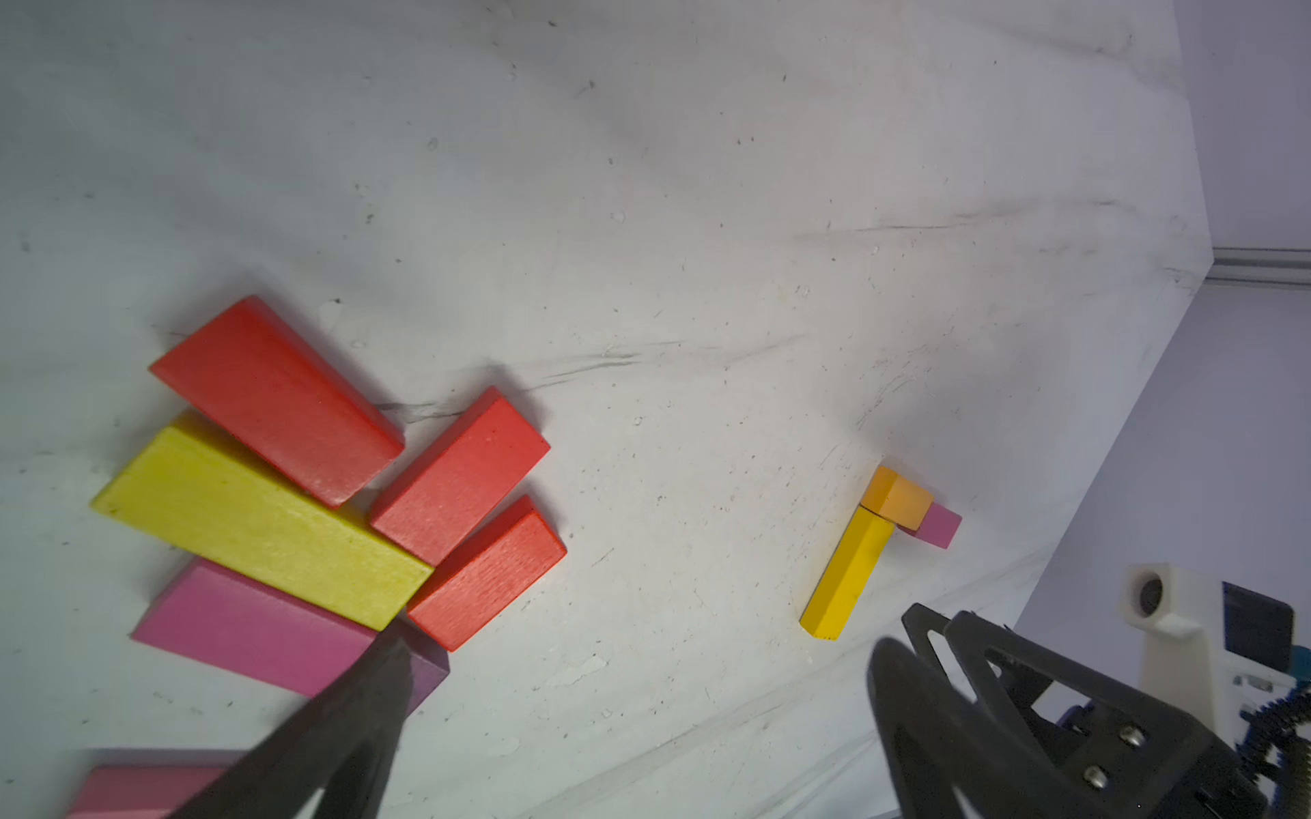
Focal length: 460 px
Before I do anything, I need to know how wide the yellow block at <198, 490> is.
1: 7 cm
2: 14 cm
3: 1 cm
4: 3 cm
4
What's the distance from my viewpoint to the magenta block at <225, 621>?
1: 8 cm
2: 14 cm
2
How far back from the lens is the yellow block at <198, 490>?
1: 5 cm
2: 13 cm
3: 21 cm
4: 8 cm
2
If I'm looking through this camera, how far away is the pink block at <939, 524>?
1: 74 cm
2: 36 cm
2
